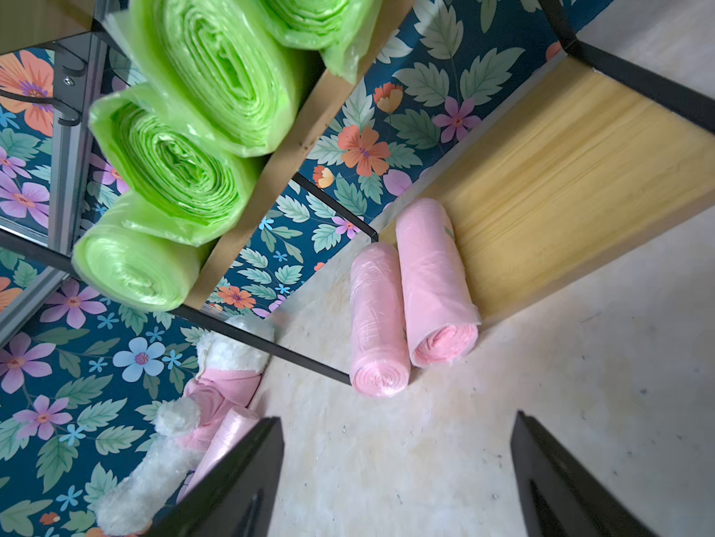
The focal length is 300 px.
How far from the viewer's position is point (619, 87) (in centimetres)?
19.5

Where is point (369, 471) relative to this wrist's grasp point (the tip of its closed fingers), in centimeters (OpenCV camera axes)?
(0.1, 10.3, 14.9)

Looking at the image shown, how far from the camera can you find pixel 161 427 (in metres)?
0.44

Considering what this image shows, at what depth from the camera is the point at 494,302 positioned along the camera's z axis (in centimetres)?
20.5

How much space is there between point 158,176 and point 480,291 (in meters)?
0.20

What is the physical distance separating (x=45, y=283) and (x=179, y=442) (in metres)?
0.43

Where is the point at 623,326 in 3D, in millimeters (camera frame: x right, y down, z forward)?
(139, 28, 144)

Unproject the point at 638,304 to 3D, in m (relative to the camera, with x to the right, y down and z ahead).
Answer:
(0.147, 0.017, 0.142)

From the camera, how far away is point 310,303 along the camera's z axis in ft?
1.76

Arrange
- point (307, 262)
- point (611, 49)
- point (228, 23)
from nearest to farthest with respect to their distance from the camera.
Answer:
point (228, 23)
point (611, 49)
point (307, 262)

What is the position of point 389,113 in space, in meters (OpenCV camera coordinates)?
(0.046, -0.193, 0.396)

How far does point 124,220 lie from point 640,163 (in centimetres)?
27.5

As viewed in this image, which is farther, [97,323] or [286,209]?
[97,323]

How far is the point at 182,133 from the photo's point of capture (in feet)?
0.39

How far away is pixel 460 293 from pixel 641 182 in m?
0.12

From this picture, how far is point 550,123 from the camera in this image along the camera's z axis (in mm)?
236

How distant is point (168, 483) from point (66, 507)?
0.820ft

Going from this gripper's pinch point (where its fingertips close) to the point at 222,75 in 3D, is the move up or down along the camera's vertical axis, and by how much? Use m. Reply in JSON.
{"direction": "up", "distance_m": 0.113}

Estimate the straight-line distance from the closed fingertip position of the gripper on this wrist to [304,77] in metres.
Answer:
0.12

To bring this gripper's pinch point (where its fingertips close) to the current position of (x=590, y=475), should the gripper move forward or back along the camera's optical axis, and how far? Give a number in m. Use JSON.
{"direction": "back", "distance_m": 0.024}

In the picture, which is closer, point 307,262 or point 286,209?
point 286,209

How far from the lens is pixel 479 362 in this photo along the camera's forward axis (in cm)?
20.5

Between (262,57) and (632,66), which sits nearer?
(262,57)

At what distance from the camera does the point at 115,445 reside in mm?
633

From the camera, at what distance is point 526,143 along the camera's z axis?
9.81 inches

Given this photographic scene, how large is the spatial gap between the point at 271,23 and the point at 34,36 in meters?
0.26

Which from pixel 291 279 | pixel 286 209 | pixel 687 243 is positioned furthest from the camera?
pixel 291 279
